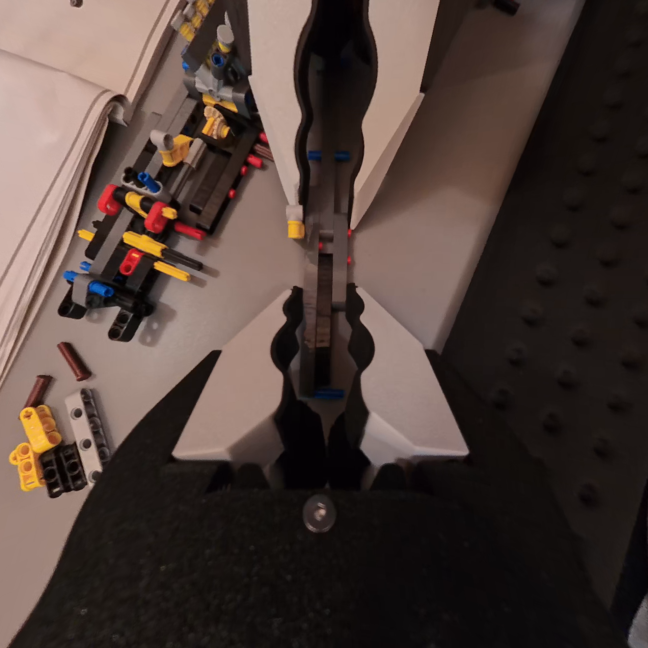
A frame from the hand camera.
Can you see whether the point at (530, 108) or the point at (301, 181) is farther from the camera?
point at (530, 108)

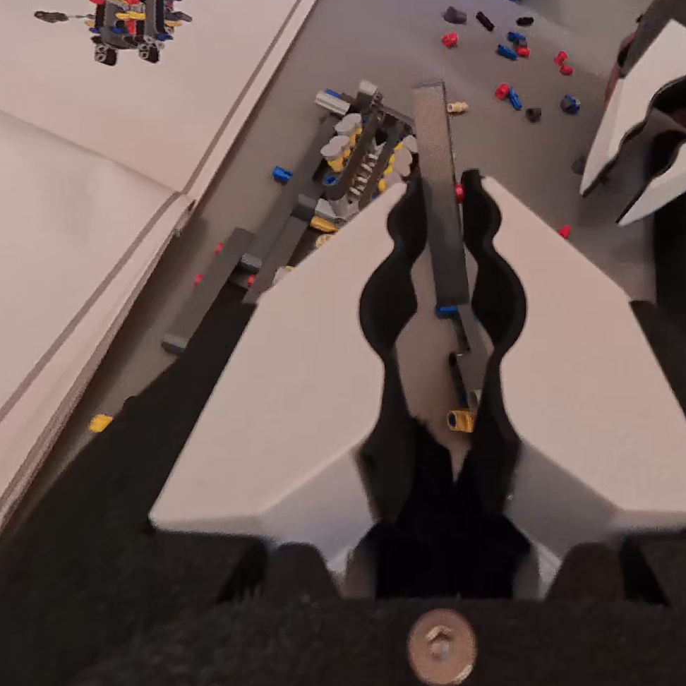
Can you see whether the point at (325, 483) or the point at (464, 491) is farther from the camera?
point at (464, 491)

